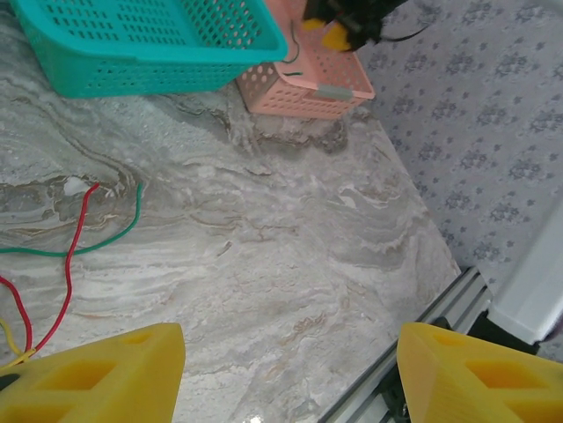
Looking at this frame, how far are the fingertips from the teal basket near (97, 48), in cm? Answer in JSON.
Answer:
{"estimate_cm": 25.4}
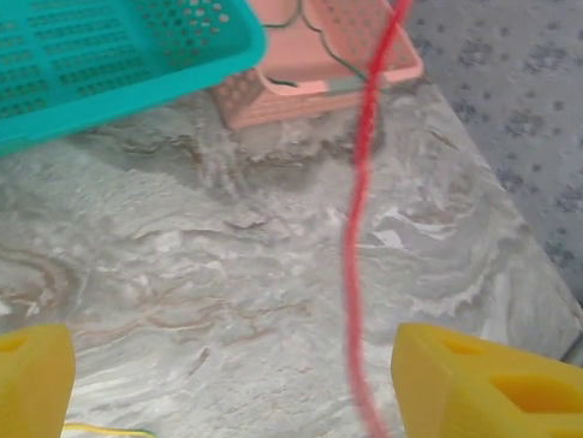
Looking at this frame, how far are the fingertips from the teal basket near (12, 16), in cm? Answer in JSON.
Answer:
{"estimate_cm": 38.7}
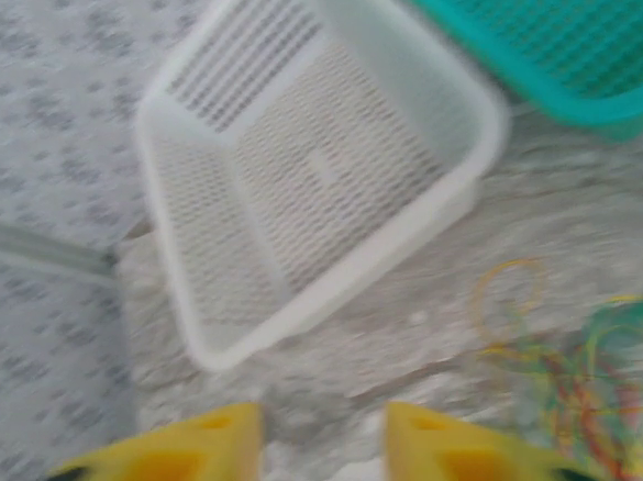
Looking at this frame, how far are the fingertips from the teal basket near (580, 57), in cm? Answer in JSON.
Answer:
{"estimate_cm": 34.2}
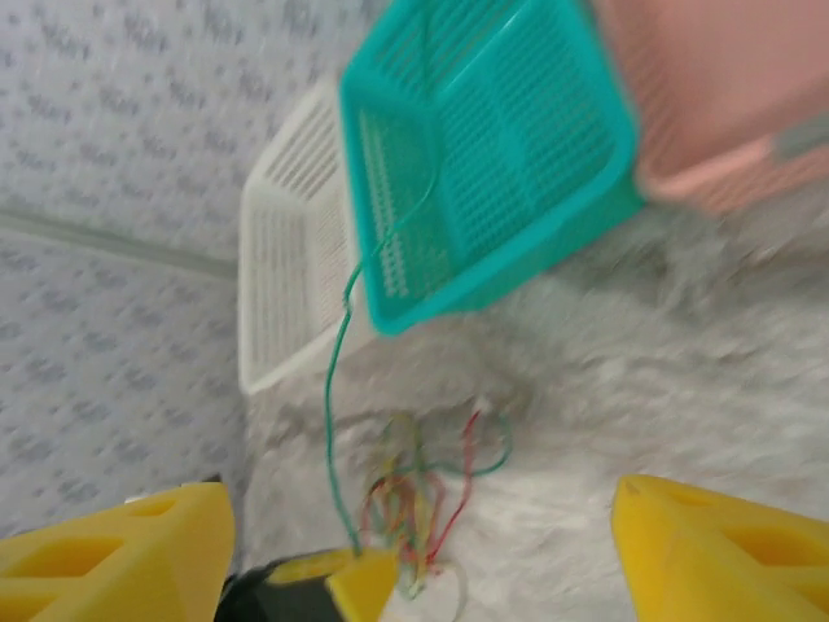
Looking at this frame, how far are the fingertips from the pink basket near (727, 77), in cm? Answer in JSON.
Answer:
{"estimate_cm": 39.0}
